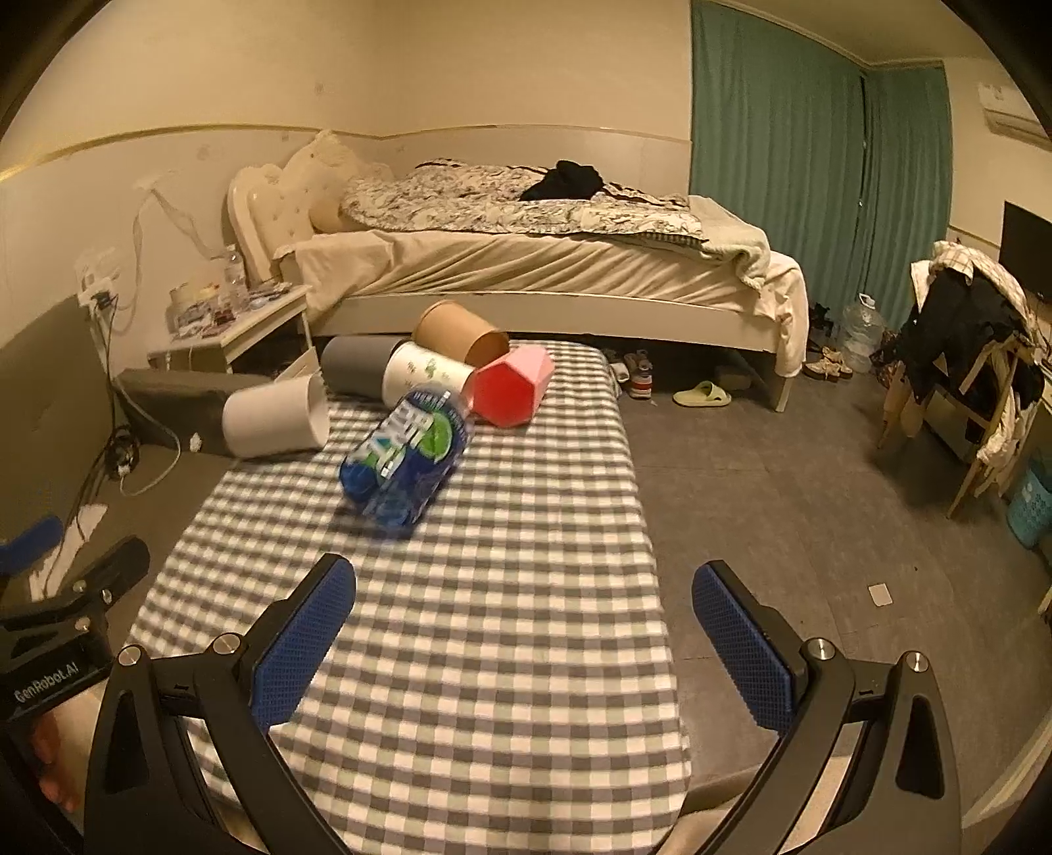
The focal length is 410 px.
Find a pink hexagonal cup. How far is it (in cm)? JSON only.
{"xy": [509, 387], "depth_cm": 37.4}
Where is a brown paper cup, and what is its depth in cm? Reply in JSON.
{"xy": [447, 327], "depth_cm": 42.8}
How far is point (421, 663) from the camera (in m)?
0.204
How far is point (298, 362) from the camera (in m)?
1.194
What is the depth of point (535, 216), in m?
1.189
